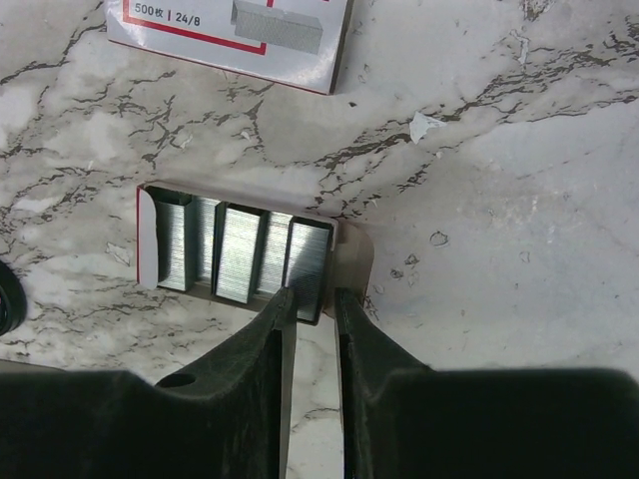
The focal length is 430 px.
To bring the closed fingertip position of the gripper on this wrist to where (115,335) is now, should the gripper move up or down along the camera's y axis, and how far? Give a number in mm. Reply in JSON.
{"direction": "down", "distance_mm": 22}

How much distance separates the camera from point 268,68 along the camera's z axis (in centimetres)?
12.4

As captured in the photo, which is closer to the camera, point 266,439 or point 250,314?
point 266,439

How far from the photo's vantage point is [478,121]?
127mm

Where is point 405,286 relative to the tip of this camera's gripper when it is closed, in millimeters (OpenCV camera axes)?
(31, -3, 4)

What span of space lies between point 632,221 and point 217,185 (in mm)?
135

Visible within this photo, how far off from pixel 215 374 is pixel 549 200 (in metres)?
0.11

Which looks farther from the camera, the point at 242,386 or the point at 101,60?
the point at 101,60

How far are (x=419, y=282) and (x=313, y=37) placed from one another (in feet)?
0.28

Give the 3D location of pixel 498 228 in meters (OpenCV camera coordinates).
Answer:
(0.058, -0.004, 0.138)

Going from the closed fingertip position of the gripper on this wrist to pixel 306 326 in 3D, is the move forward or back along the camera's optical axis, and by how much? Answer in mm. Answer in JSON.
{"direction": "forward", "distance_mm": 19}

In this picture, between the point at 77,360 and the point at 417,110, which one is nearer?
the point at 417,110

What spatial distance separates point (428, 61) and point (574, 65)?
0.131 ft

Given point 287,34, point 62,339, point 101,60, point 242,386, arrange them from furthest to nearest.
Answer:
point 62,339 > point 101,60 > point 287,34 > point 242,386

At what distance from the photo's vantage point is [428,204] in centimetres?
14.0

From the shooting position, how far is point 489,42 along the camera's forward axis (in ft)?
0.39

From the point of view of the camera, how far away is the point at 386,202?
0.467 feet

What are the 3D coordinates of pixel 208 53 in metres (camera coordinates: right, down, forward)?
(-0.032, -0.054, 0.125)

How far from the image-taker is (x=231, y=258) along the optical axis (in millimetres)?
154

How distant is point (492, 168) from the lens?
0.432 ft

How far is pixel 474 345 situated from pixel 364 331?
0.07 metres

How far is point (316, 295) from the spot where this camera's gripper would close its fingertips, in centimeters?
0.4

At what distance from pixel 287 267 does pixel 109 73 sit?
87 millimetres

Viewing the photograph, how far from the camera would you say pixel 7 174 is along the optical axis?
16.7 centimetres

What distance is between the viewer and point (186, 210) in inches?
5.89

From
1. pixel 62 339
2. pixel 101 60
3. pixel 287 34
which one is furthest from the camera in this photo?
pixel 62 339

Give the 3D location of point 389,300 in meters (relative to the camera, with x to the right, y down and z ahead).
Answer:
(0.026, 0.022, 0.156)
